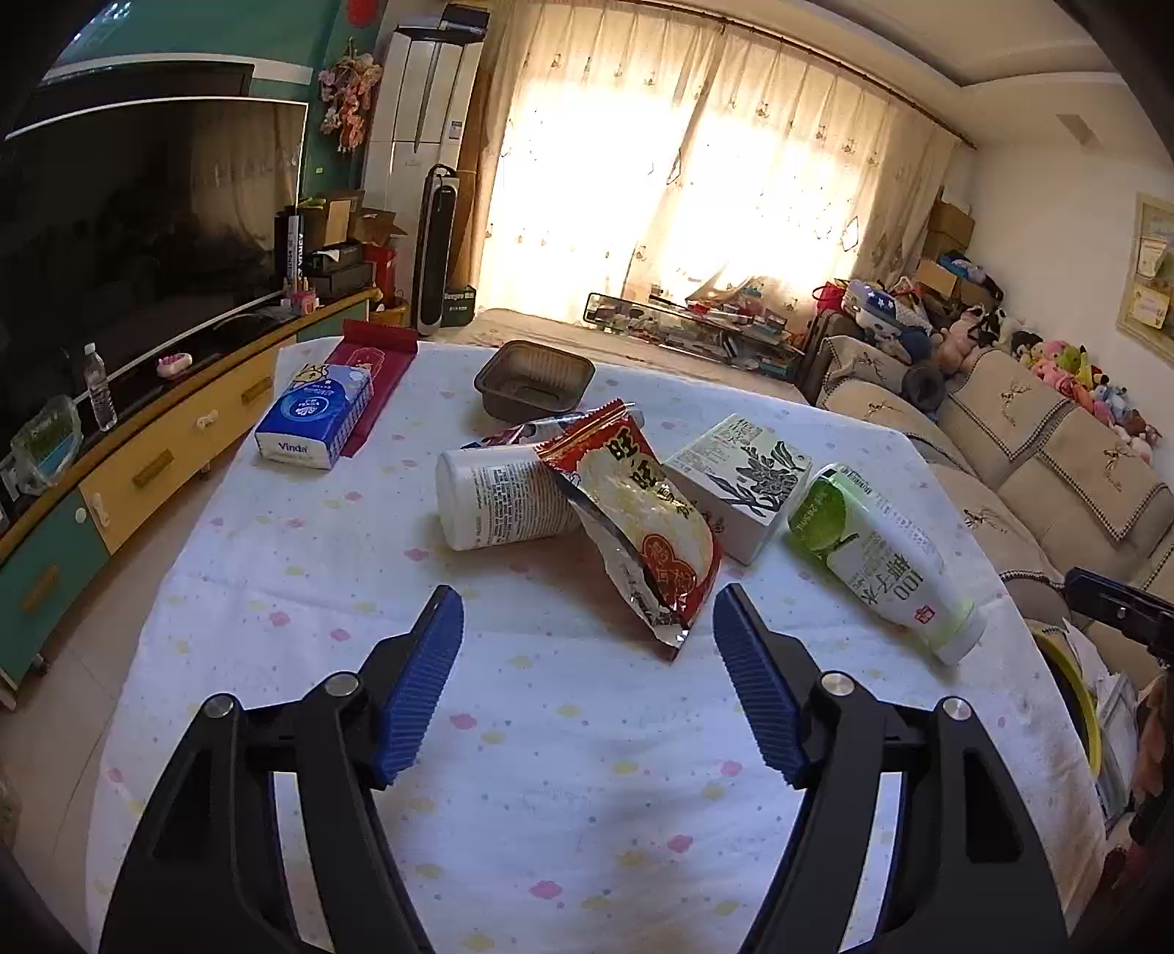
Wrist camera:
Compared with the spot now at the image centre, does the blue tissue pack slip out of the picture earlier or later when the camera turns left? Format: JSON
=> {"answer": "later"}
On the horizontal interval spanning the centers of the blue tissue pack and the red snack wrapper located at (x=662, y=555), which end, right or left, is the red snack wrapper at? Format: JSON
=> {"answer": "right"}
